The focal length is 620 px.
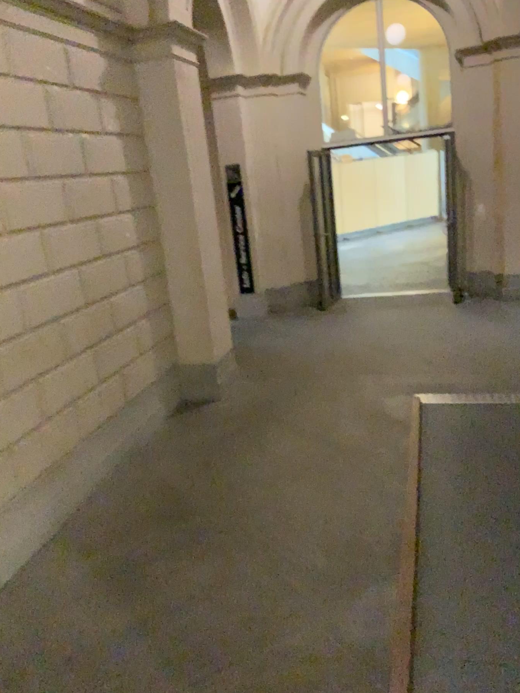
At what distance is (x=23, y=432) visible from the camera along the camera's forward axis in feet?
11.4

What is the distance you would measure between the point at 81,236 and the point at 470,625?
10.6 ft

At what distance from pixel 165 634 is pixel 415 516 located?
50.0 inches

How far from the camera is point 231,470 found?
4.16 m

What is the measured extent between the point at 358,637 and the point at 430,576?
0.41 m

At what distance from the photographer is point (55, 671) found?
8.56 ft

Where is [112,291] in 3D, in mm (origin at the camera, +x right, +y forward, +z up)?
(-1092, 4570, 408)

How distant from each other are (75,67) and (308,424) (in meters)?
3.03

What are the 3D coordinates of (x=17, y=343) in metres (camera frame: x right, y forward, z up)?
(-1.35, 3.43, 0.02)

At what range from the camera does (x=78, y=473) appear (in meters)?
4.07

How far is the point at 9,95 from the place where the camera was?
3373 mm

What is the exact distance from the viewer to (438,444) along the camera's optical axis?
3.94m

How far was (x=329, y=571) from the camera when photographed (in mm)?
3022

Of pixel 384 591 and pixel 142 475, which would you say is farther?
pixel 142 475

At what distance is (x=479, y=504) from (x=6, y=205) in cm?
293

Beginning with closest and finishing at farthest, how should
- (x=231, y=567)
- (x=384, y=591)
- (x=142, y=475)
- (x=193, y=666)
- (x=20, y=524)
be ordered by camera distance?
(x=193, y=666)
(x=384, y=591)
(x=231, y=567)
(x=20, y=524)
(x=142, y=475)

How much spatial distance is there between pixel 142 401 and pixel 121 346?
54 cm

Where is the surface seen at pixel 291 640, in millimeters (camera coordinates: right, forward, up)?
(133, 2631, -1236)

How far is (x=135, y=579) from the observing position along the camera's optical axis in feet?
10.2

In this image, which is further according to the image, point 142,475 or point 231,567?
point 142,475

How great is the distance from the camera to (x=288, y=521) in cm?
349

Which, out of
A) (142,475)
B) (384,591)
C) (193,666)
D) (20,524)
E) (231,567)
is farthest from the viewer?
(142,475)
